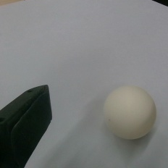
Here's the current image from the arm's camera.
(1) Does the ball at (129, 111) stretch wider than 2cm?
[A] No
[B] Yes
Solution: B
